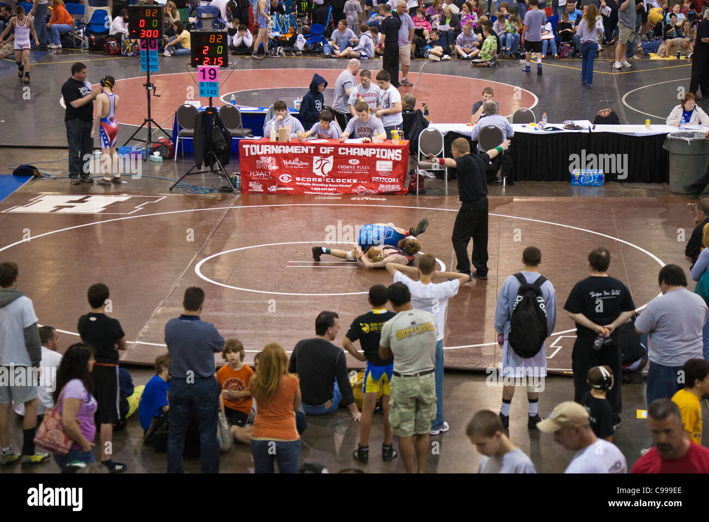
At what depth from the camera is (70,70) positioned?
2461 centimetres

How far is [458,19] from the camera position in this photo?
27.0 m

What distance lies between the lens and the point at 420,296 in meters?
7.61

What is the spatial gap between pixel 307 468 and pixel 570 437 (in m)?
1.58

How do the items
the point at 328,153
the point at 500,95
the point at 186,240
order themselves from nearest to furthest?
the point at 186,240
the point at 328,153
the point at 500,95

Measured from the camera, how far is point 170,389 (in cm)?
693

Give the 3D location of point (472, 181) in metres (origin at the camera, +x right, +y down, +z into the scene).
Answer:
(1.49, -1.01, 11.06)

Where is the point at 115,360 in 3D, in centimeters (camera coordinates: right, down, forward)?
(-204, 85, 745)

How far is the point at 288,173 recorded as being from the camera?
15.7 metres

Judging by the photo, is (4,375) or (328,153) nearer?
(4,375)

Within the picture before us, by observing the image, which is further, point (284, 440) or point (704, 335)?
point (704, 335)

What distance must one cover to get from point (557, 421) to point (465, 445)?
2.73 metres

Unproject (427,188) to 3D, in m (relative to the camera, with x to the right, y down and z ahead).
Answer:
(1.35, -1.34, 16.06)

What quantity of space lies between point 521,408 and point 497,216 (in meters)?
6.15

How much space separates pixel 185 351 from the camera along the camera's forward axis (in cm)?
683

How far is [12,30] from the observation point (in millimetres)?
25250

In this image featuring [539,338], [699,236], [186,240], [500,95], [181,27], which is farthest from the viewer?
[181,27]

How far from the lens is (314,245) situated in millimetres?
12812

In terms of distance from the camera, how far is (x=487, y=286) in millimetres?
11367

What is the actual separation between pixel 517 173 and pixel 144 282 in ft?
25.8

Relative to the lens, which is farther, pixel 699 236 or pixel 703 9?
pixel 703 9

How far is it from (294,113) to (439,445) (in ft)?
37.1

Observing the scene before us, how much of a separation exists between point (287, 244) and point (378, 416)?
5105 millimetres
